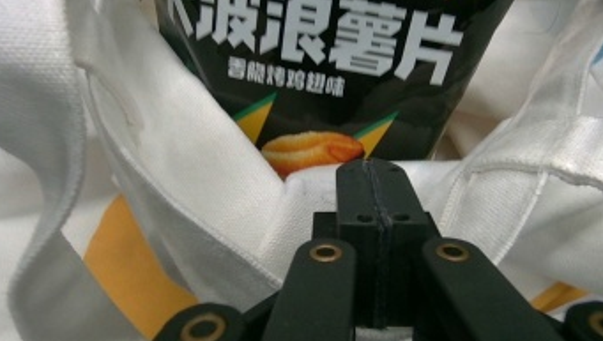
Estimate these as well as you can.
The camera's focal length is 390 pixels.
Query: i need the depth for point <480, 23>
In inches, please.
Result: around 4.8 in
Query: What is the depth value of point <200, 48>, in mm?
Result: around 130 mm
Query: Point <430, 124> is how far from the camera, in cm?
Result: around 14.6 cm
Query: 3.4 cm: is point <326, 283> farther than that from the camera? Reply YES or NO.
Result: YES
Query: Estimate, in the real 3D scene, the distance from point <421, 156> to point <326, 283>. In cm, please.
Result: around 11.0 cm
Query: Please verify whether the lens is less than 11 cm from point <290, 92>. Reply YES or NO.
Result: NO
